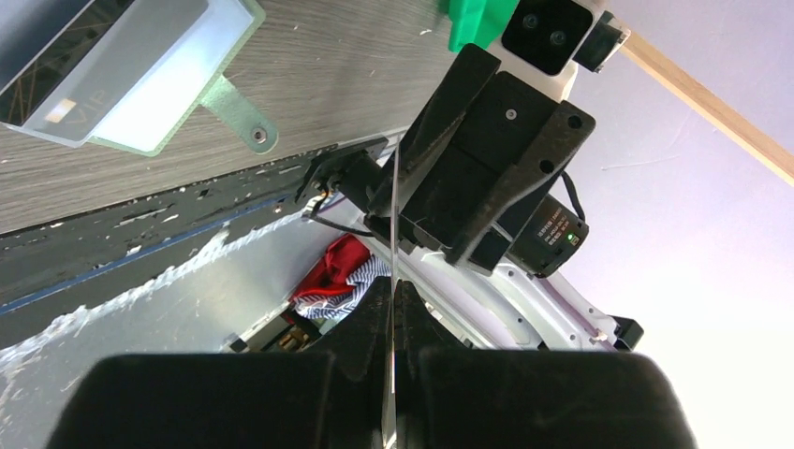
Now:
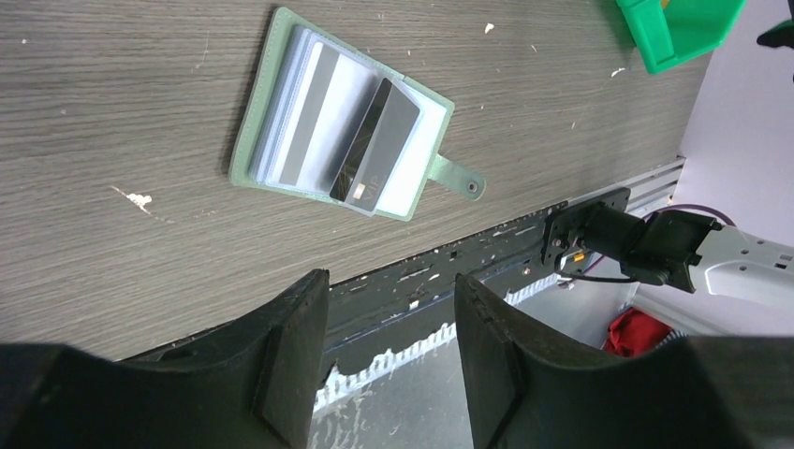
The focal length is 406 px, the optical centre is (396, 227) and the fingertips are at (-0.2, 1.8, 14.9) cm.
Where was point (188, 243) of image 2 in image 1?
out of view
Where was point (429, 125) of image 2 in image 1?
[220, 32]
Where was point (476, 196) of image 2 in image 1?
[262, 149]
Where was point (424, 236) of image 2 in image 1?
[171, 172]
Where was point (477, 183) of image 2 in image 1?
[266, 133]
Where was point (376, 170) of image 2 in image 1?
[105, 82]
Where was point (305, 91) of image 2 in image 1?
out of view
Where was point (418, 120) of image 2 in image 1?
[200, 20]
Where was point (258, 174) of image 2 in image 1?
out of view
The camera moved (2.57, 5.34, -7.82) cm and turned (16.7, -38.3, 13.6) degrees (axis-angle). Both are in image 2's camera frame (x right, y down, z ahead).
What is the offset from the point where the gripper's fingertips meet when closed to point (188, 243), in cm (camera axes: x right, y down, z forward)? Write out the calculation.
In image 1: out of view, so can't triangulate
Depth by eye ~ 24.3 cm
Right of the camera ~ -12.6 cm
Down from the camera ~ 1.0 cm
From the fingertips = (right, down, depth) - fingertips = (-12.6, 1.0, 24.3) - (-0.2, 1.8, 14.9) = (-12.4, -0.8, 9.4) cm
Between the fingers? no
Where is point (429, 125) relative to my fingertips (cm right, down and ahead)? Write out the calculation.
In image 1: (220, 32)
Lens distortion: small
Without the rotation = (220, 32) rotated by (-16.7, 38.3, -13.6) degrees = (483, 183)
Disparity in y = 183 - 125 = 58 px
Pixels from centre = 183 - 227 = -44 px
Depth = (focal length * move down - pixels from centre * move ahead) / disparity = (406 * 5.34 - (-44) * (-7.82)) / 58 = (2168.04 - 344.08) / 58 = 1823.96 / 58 = 31.4 cm
Right of the camera = (x - centre x) * depth / focal length = (429 - 396) * 31.4 / 406 = 2.6 cm
Down from the camera = (y - centre y) * depth / focal length = (125 - 227) * 31.4 / 406 = -7.9 cm
From the fingertips = (right, down, depth) - fingertips = (2.6, -7.9, 31.4) - (-0.2, 1.8, 14.9) = (2.8, -9.7, 16.5) cm
Between the fingers? no
